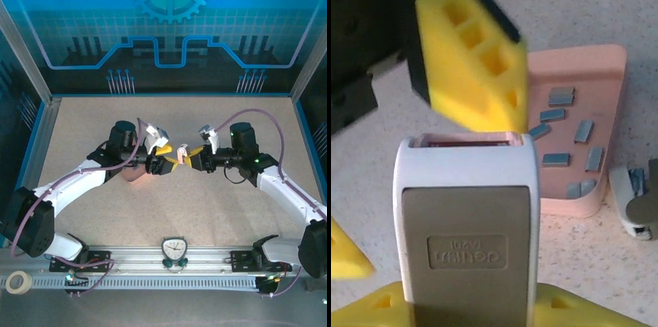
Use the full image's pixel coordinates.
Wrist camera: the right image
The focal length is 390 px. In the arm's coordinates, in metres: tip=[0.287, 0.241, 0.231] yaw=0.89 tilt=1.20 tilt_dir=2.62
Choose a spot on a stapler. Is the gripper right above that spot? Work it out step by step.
Stapler: pixel (467, 247)
Spot straight below the gripper: (474, 306)
Gap right in the picture ≈ 0.009 m
Gap up in the picture ≈ 0.002 m
Picture right, in the arm's axes = (cos(yaw), sin(yaw)) = (cos(0.89), sin(0.89)) = (0.629, 0.777)
Picture up, in the arm's axes = (-sin(yaw), cos(yaw)) = (-0.777, 0.629)
Move = gap right * picture right + gap up * picture up = 0.009 * (0.629, 0.777) + 0.002 * (-0.777, 0.629) = (0.004, 0.008) m
New position = tip + move = (0.287, 0.241) + (0.004, 0.008) = (0.291, 0.249) m
Distance to move = sqrt(0.004^2 + 0.008^2) = 0.009 m
Lined up (within 0.02 m)? 0.009 < 0.02, so yes
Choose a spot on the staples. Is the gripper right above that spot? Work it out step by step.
Staples: pixel (555, 115)
Spot straight below the gripper: (474, 306)
Gap right in the picture ≈ 0.012 m
Gap up in the picture ≈ 0.272 m
Picture right, in the arm's axes = (cos(yaw), sin(yaw)) = (cos(0.89), sin(0.89)) = (0.629, 0.777)
Picture up, in the arm's axes = (-sin(yaw), cos(yaw)) = (-0.777, 0.629)
Move = gap right * picture right + gap up * picture up = 0.012 * (0.629, 0.777) + 0.272 * (-0.777, 0.629) = (-0.204, 0.180) m
New position = tip + move = (0.287, 0.241) + (-0.204, 0.180) = (0.083, 0.421) m
Distance to move = sqrt((-0.204)^2 + 0.180^2) = 0.272 m
Lined up (within 0.02 m)? 0.272 >= 0.02, so no
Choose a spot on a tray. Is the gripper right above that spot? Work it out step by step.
Tray: pixel (600, 71)
Spot straight below the gripper: (474, 306)
Gap right in the picture ≈ 0.069 m
Gap up in the picture ≈ 0.307 m
Picture right, in the arm's axes = (cos(yaw), sin(yaw)) = (cos(0.89), sin(0.89)) = (0.629, 0.777)
Picture up, in the arm's axes = (-sin(yaw), cos(yaw)) = (-0.777, 0.629)
Move = gap right * picture right + gap up * picture up = 0.069 * (0.629, 0.777) + 0.307 * (-0.777, 0.629) = (-0.195, 0.247) m
New position = tip + move = (0.287, 0.241) + (-0.195, 0.247) = (0.092, 0.488) m
Distance to move = sqrt((-0.195)^2 + 0.247^2) = 0.315 m
Lined up (within 0.02 m)? 0.315 >= 0.02, so no
